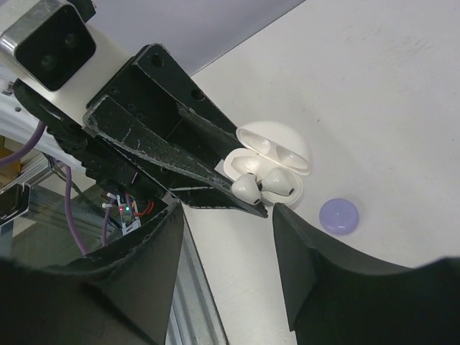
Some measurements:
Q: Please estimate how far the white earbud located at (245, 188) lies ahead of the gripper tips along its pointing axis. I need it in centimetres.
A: 0.8 cm
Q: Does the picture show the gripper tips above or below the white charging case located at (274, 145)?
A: below
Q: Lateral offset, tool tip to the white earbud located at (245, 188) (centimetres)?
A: 0.9 cm to the right
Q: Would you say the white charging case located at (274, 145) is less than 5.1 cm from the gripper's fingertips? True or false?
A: true
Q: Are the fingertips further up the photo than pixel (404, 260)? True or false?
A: true
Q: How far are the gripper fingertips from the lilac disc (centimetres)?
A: 25.6 cm
